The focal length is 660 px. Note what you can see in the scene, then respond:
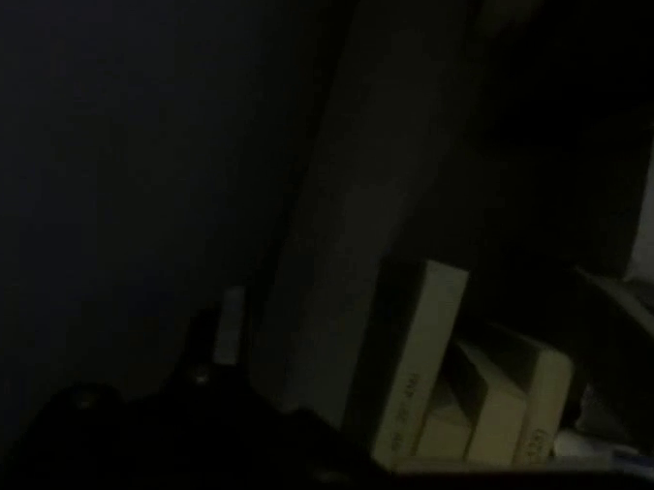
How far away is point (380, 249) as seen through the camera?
33.0 cm

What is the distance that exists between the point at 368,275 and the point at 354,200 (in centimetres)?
3.8

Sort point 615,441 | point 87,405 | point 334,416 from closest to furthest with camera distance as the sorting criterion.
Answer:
point 87,405 < point 615,441 < point 334,416

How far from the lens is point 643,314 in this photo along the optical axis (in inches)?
5.73

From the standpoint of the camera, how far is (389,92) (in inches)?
13.08

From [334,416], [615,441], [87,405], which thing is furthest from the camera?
[334,416]

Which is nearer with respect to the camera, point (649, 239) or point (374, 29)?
point (649, 239)

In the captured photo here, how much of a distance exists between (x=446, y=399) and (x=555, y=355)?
1.22 inches

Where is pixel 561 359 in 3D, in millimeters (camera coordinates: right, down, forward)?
(57, 28, 165)

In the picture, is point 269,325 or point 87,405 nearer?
point 87,405

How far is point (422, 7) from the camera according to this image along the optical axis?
333mm

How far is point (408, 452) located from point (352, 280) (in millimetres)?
167

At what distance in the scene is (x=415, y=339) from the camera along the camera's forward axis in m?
0.166

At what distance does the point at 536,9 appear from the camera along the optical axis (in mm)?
224

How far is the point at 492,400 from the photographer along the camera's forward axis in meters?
0.161

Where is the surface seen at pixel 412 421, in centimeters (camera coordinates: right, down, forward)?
(2.1, 4.4, 16.6)

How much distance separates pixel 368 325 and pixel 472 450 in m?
0.165

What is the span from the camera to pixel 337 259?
33.1cm

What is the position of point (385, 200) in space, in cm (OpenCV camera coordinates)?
(2.8, -2.2, 33.0)

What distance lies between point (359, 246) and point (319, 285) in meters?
0.028

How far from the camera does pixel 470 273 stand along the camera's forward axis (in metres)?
0.327

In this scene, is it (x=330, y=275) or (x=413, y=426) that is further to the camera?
(x=330, y=275)

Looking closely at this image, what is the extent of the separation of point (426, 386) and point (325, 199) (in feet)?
0.585
